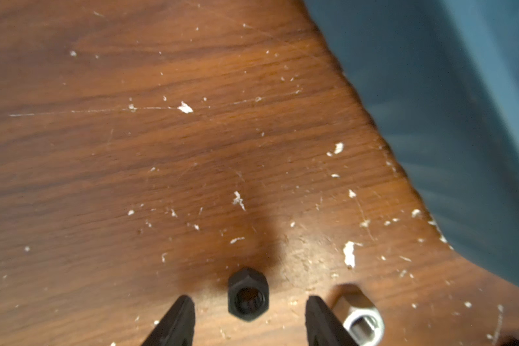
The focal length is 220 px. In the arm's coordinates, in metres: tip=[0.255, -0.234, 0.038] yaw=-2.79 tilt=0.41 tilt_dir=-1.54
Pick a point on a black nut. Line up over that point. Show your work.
Black nut: at (247, 305)
Spot straight below the gripper: (244, 285)
Error right in the picture ≈ 0.002 m
Error up in the picture ≈ -0.011 m
Picture right, in the arm's axes = (cos(yaw), sin(yaw)) = (cos(-2.79), sin(-2.79)) = (-0.939, -0.344)
Picture up, in the arm's axes = (-sin(yaw), cos(yaw)) = (0.344, -0.939)
Move = error right × picture right + error up × picture up = 0.002 × (-0.939, -0.344) + (-0.011) × (0.344, -0.939) = (-0.006, 0.010) m
New position = tip + move = (0.255, -0.234) + (-0.006, 0.010) = (0.249, -0.224) m
Length of the move = √((-0.006)² + 0.010²) = 0.012 m
Lined up before the move (within 0.02 m)? 0.012 < 0.02, so yes
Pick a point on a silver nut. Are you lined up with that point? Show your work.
Silver nut: at (362, 325)
Spot straight below the gripper: (244, 285)
Error right in the picture ≈ 0.064 m
Error up in the picture ≈ -0.028 m
Picture right, in the arm's axes = (cos(yaw), sin(yaw)) = (cos(-2.79), sin(-2.79)) = (-0.939, -0.344)
Picture up, in the arm's axes = (-sin(yaw), cos(yaw)) = (0.344, -0.939)
Move = error right × picture right + error up × picture up = 0.064 × (-0.939, -0.344) + (-0.028) × (0.344, -0.939) = (-0.070, 0.004) m
New position = tip + move = (0.255, -0.234) + (-0.070, 0.004) = (0.185, -0.230) m
Length of the move = √((-0.070)² + 0.004²) = 0.070 m
Lined up (within 0.02 m)? 0.070 ≥ 0.02, so no
